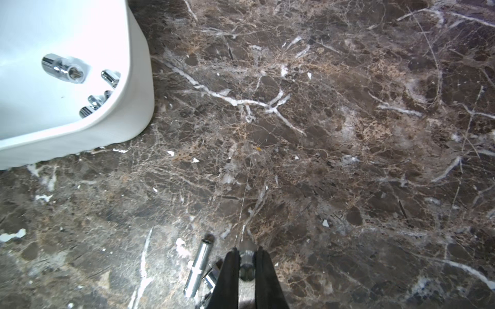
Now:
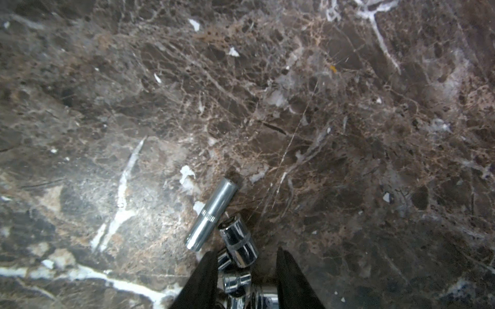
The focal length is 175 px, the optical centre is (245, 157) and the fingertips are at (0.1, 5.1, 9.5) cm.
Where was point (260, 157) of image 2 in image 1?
[224, 219]
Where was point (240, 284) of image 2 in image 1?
out of view
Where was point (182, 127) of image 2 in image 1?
[173, 214]
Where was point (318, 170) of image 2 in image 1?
[266, 217]
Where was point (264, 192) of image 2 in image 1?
[232, 243]
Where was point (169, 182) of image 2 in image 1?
[170, 252]
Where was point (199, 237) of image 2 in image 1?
[193, 286]
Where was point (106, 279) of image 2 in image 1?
out of view
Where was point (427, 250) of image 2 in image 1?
[377, 257]
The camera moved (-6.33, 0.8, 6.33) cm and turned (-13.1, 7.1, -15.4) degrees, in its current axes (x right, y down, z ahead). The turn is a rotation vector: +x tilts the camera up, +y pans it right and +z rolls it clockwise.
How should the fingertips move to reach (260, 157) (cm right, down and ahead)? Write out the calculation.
In image 1: (224, 219)
Lens distortion: small
With the camera's turn undone = (224, 219) rotated by (13.1, -7.1, 15.4) degrees = (193, 168)
Shift in x = 193 - 260 = -67 px
Pixels from centre = 193 - 245 = -52 px
Depth = (focal length * move right - pixels from centre * move ahead) / shift = (175 * (-6.33) - (-52) * 6.33) / (-67) = (-1107.75 - (-329.16)) / (-67) = -778.59 / (-67) = 11.6 cm
Right of the camera = (x - centre x) * depth / focal length = (260 - 245) * 11.6 / 175 = 1.0 cm
Down from the camera = (y - centre y) * depth / focal length = (157 - 157) * 11.6 / 175 = 0.0 cm
Offset = (right, down, depth) - fingertips = (1.0, 0.0, 11.6) - (0.1, 5.1, 9.5) = (0.9, -5.1, 2.1) cm
If I closed now, would that point be between the fingertips? no
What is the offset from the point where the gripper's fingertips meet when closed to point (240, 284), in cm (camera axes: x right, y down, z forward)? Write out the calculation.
In image 1: out of view, so can't triangulate
Estimated depth: about 11.1 cm
Right of the camera: about -0.3 cm
Down from the camera: about 7.6 cm
Offset = (right, down, depth) - fingertips = (-0.3, 7.6, 11.1) - (0.1, 5.1, 9.5) = (-0.4, 2.5, 1.6) cm
If I closed now, would that point be between the fingertips? no
